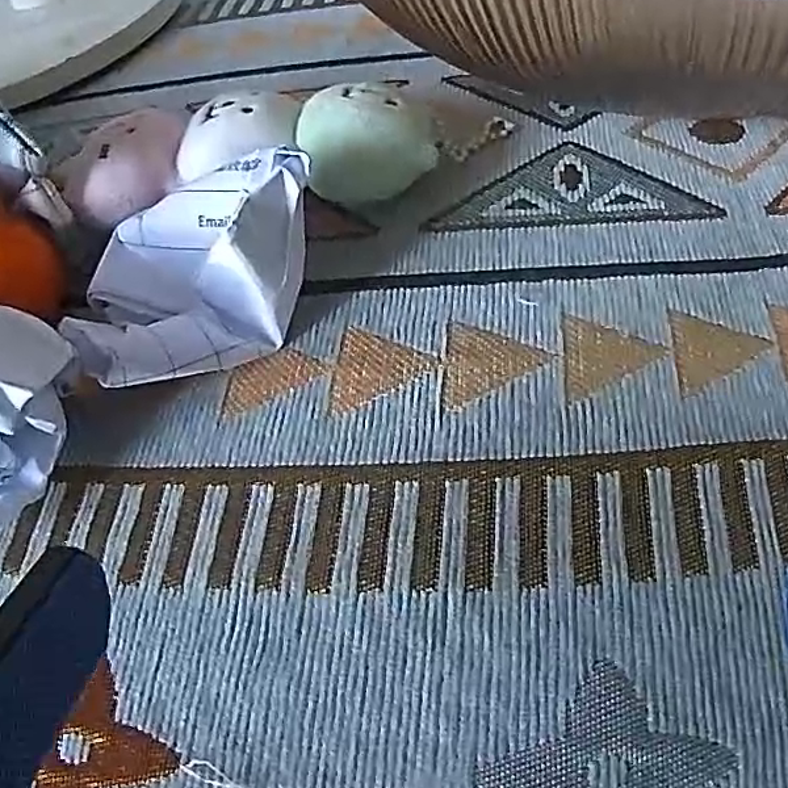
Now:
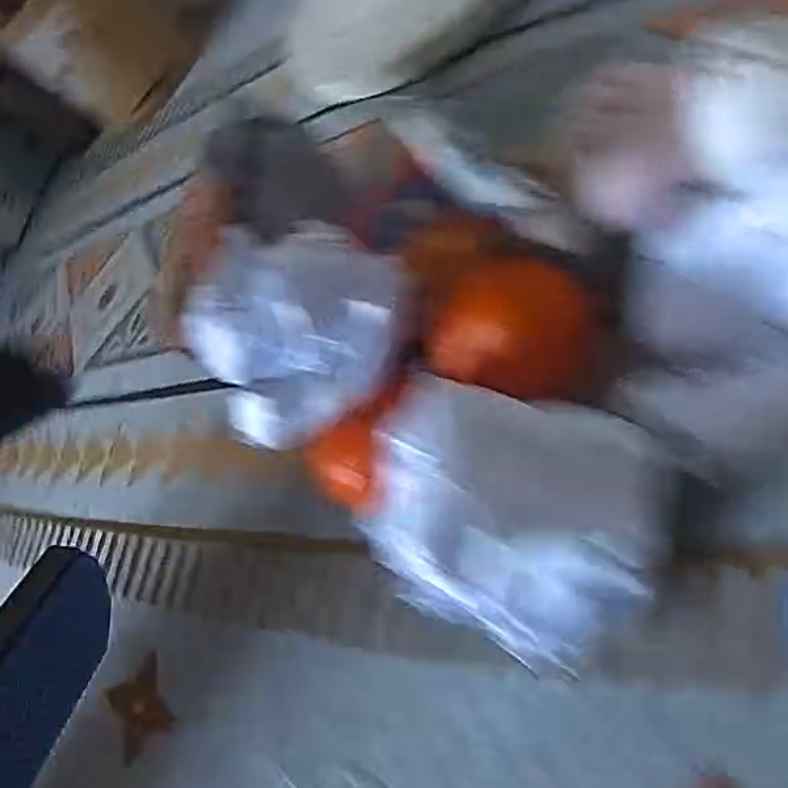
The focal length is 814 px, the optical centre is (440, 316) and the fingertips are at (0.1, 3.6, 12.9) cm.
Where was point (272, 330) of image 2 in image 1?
out of view
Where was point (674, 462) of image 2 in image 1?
[93, 383]
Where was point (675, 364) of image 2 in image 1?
[112, 315]
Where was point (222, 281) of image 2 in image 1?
out of view
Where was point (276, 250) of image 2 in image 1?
out of view
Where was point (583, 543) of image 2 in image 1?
[0, 395]
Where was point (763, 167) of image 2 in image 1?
[218, 175]
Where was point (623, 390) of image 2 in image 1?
[67, 322]
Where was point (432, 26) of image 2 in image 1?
[22, 76]
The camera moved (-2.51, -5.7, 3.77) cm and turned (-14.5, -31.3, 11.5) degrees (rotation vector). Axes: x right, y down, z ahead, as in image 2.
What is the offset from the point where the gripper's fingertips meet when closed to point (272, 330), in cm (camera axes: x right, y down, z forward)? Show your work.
Match in image 1: out of view, so can't triangulate
Depth ≈ 17.8 cm
Right of the camera = (x - centre x) · depth / focal length = (272 - 440) · 17.8 / 814 = -3.7 cm
Down from the camera = (y - centre y) · depth / focal length = (330 - 316) · 17.8 / 814 = 0.3 cm
From the fingertips = (right, down, depth) - fingertips = (-3.7, 0.3, 17.8) - (0.1, 3.6, 12.9) = (-3.8, -3.3, 4.9) cm
Between the fingers? no
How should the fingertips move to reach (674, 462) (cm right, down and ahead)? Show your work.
Match in image 1: (93, 383)
Lens distortion: noticeable, but triangulation still works here
Corrected for the turn = (93, 383) rotated by (14.5, 31.3, -11.5) degrees = (555, 194)
Disparity in y = 194 - 462 = -268 px
Pixels from centre = 194 - 316 = -122 px
Depth = (focal length · move down - pixels from centre · move ahead) / disparity = (814 · (-5.7) - (-122) · 3.77) / (-268) = (-4639.8 - (-459.94)) / (-268) = -4179.86 / (-268) = 15.6 cm
Right of the camera ≈ 4.7 cm
Down from the camera ≈ 2.9 cm
From the fingertips = (right, down, depth) - fingertips = (4.7, 2.9, 15.6) - (0.1, 3.6, 12.9) = (4.6, -0.7, 2.7) cm
Between the fingers? no
